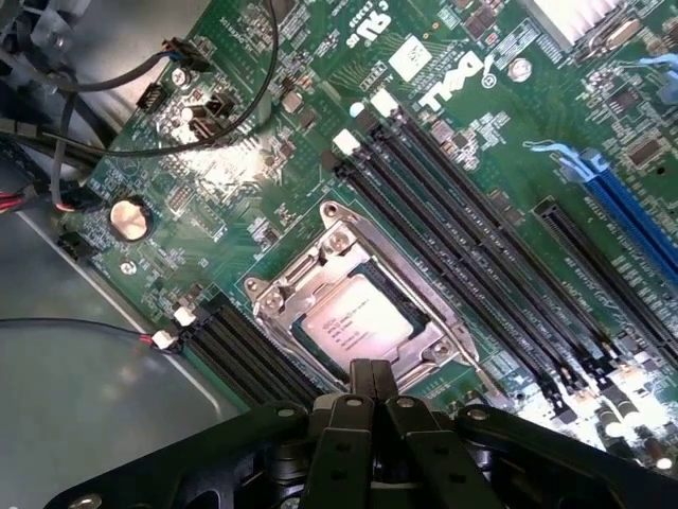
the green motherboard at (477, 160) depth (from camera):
17.2 cm
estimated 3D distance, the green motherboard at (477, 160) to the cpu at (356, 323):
9.0 cm
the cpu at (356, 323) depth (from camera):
19.7 cm
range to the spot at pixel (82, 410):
17.7 cm
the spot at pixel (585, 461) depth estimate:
8.3 cm
